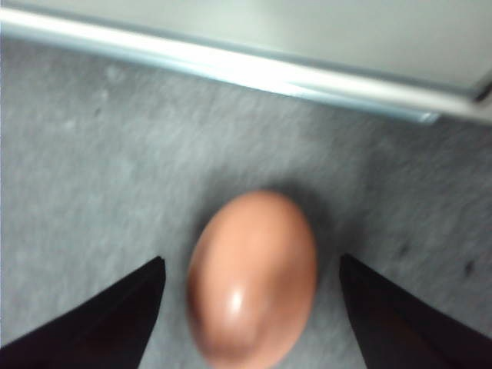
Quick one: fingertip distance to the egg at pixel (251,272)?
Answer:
1.7 centimetres
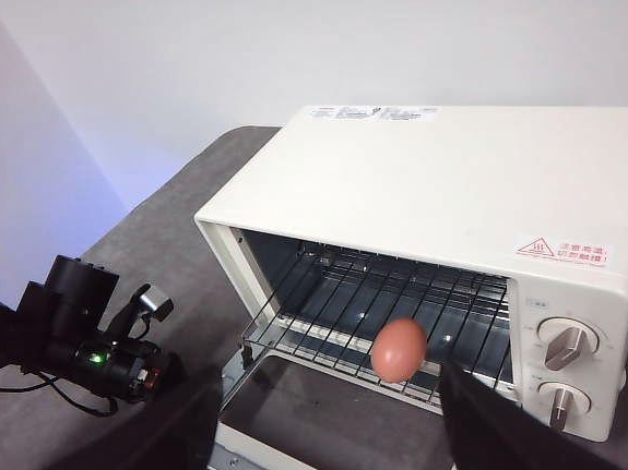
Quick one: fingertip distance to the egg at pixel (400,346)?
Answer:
30.6 centimetres
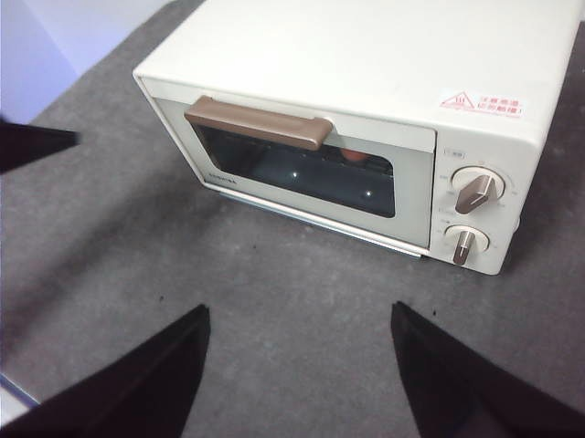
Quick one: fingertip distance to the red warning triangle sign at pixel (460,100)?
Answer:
22.1 centimetres
